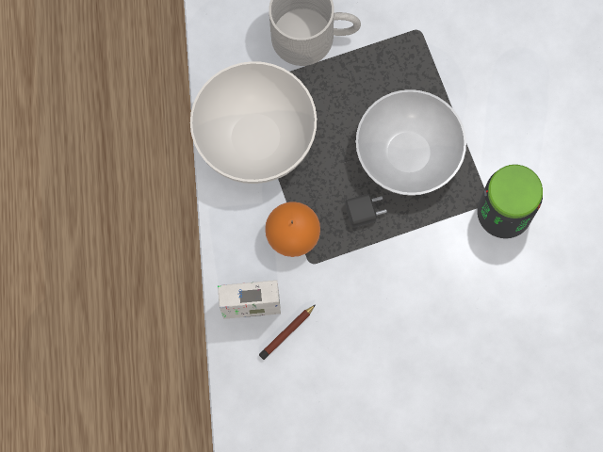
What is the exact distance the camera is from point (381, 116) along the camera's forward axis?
185.4cm

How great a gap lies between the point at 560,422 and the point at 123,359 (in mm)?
1053

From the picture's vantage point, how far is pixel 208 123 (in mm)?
1851

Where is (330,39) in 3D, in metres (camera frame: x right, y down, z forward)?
(0.039, -0.253, 1.865)

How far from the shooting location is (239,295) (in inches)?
68.31

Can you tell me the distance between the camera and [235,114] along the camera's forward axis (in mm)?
1874

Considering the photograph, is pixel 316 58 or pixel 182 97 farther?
pixel 182 97

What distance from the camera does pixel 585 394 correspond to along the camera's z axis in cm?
178.1

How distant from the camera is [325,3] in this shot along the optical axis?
1856mm

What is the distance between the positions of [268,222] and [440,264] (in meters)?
0.236

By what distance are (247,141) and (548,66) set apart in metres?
0.427

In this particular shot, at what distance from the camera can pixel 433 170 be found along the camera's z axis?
184.9 cm

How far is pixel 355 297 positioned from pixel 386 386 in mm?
125

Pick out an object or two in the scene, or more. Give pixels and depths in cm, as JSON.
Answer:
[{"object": "jar", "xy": [510, 201], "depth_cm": 172.7}, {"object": "pen", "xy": [285, 332], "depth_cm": 179.5}]

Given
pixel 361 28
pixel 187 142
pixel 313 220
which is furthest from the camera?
pixel 187 142

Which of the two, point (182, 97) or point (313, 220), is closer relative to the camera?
point (313, 220)

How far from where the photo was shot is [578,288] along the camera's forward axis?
1815mm

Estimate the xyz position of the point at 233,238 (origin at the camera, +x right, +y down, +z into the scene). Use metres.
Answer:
(-0.091, 0.017, 1.838)
